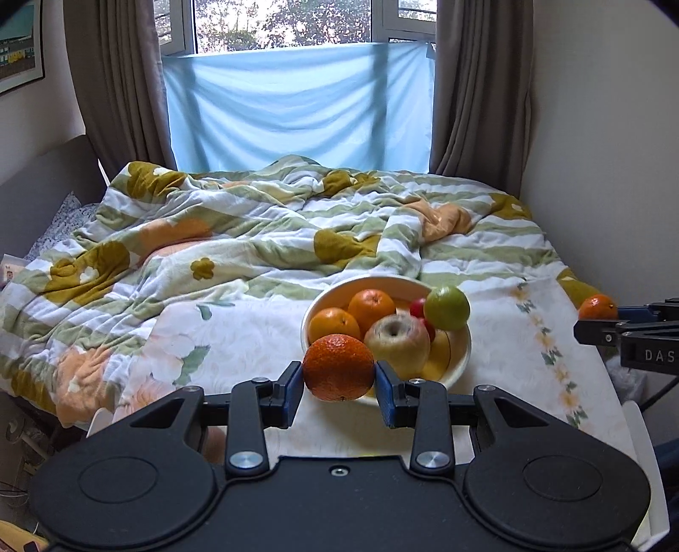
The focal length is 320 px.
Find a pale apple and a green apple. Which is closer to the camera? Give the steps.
Pale apple: at (398, 342), depth ≈ 30.1 cm
Green apple: at (447, 308), depth ≈ 33.6 cm
Depths: 30.1 < 33.6
Closer to the camera: pale apple
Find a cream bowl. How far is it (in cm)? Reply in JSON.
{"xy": [461, 355], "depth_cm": 33.3}
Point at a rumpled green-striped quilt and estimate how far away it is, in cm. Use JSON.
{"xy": [255, 229], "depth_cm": 88.5}
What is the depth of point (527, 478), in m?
0.05
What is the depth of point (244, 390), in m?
0.10
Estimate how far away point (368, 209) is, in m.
1.00
